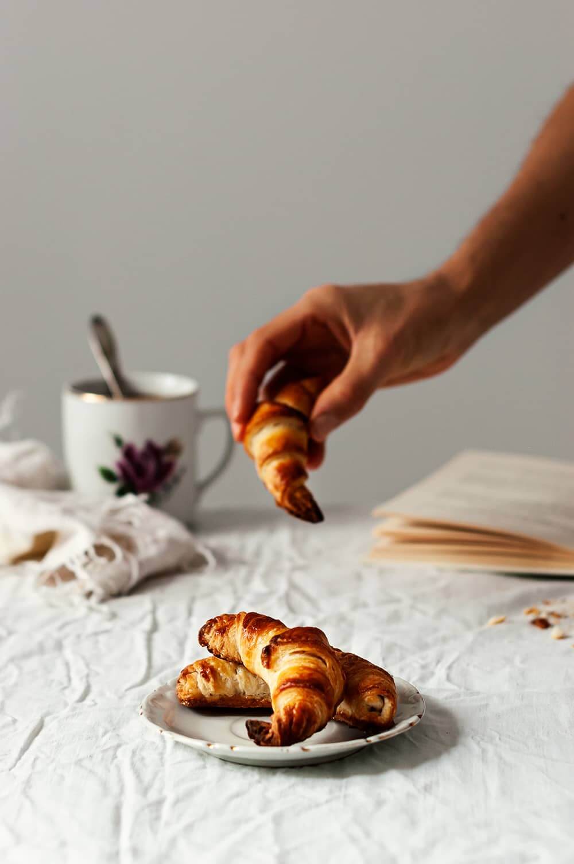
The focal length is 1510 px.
Who's farther from the camera here, the metal spoon at [108, 358] or the white ceramic plate at [243, 751]? The metal spoon.
Distance from camera to the white ceramic mug at [140, 442] minus distance to the golden brown croissant at [255, 693]: what is it? In centimetres, please. Round it. Say it as you would aloud. Thirty-five centimetres.
what depth is the spot at pixel [423, 658] at
In centimetres, please. Round it. Say it as you would aloud. Eighty-one centimetres.
